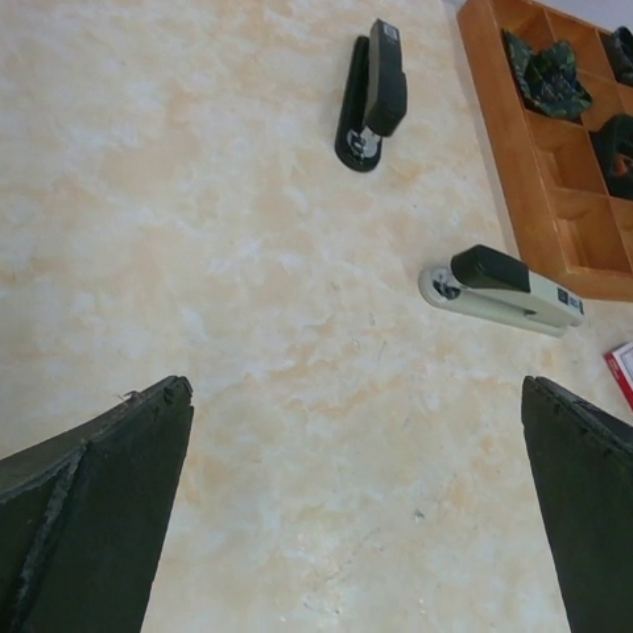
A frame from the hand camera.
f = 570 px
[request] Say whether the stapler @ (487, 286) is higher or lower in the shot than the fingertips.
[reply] In the shot, the stapler @ (487, 286) appears higher than the fingertips.
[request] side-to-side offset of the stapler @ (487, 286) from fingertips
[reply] Just about 10.2 centimeters right.
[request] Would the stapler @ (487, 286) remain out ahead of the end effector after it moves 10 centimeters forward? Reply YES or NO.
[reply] YES
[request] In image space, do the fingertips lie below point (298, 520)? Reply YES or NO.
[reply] NO.
